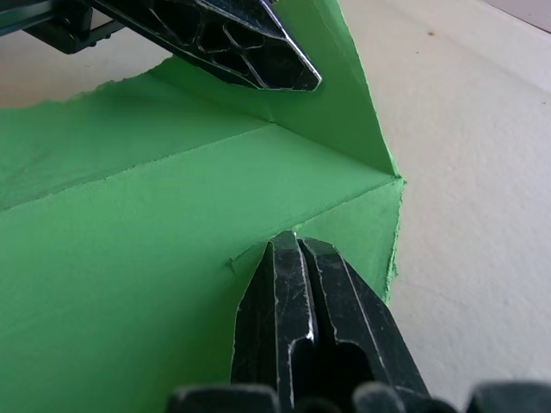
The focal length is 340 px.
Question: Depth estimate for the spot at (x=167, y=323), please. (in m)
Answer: 0.090

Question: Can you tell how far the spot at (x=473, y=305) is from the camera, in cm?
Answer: 10.0

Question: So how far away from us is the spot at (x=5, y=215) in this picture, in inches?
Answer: 4.0

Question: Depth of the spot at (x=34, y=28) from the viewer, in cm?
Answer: 10.2

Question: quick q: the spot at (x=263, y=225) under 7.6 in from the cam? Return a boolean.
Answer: true

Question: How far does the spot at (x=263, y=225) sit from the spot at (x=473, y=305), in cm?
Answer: 6.7

